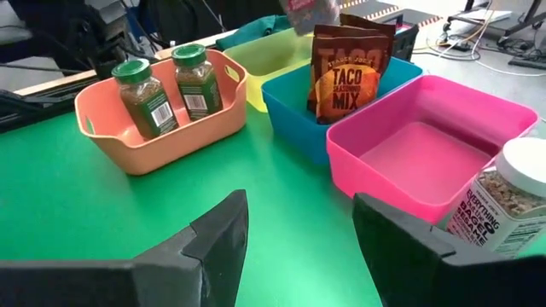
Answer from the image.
Input: Say someone nudges the orange tray seen at (153, 146) straight toward the middle of the picture. Would it slide left or right?
Output: right
Input: Because of the pink tray seen at (427, 140), which side of the frame is the risky lane, right or left?
Output: right
